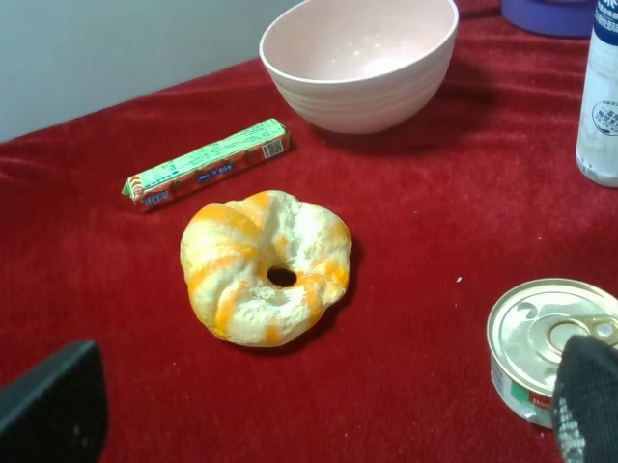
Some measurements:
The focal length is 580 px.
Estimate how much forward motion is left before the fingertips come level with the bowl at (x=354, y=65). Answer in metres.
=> 0.426 m or so.
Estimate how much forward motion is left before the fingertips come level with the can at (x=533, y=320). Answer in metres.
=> 0.138 m or so.
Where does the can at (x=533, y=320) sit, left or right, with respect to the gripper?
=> Should be right.
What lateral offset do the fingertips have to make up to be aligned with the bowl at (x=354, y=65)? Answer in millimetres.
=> Maybe 35 mm right.
